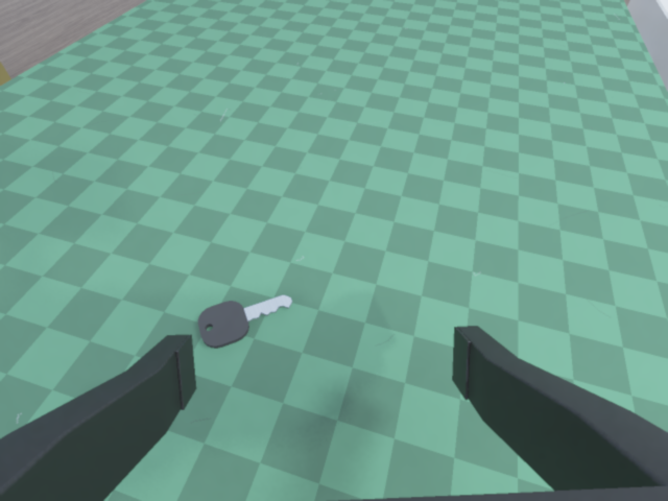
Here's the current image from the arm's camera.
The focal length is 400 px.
Input: Can you tell how far the key located at (234,319) is from the camera, in m? Round it. Return JSON.
Output: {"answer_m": 0.21}
Input: Can you tell how far point (279,204) is from the camera, in m? Round it. Return JSON.
Output: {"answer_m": 0.27}
Input: Can you tell how far point (157,113) is from the camera, in m? Round it. Return JSON.
Output: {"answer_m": 0.34}
Input: Can you tell how far point (222,412) is from the camera, in m? Round it. Return JSON.
Output: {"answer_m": 0.18}
Input: Can you tell how far point (339,29) is from the camera, in m? Round it. Return JSON.
Output: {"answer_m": 0.46}
